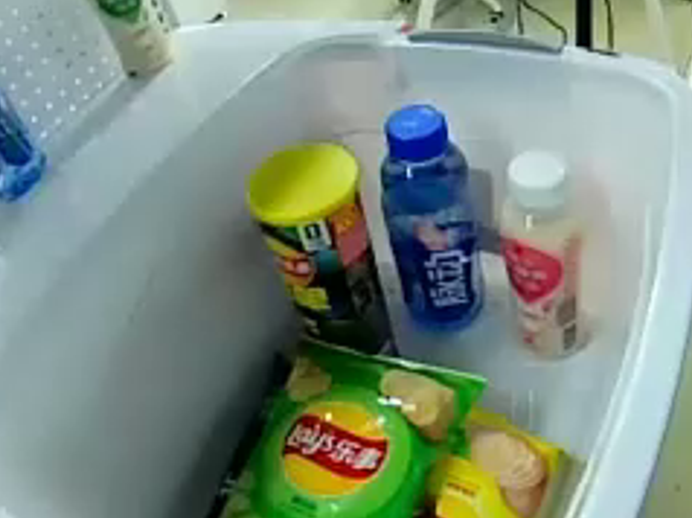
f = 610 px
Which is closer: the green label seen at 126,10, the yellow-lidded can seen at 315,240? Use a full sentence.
The green label seen at 126,10 and the yellow-lidded can seen at 315,240 differ in depth, and the closer of them is the yellow-lidded can.

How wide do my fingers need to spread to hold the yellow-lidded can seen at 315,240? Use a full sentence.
From the image, the width of the yellow-lidded can seen at 315,240 is estimated at 5.8 cm.

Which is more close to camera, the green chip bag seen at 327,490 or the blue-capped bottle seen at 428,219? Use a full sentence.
Of the green chip bag seen at 327,490 and the blue-capped bottle seen at 428,219, the shallower in depth is the green chip bag.

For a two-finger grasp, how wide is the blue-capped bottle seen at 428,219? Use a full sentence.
For the blue-capped bottle seen at 428,219, the width is 6.3 cm.

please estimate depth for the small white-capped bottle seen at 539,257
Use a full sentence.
The camera sees the small white-capped bottle seen at 539,257 at a depth of 39.5 cm.

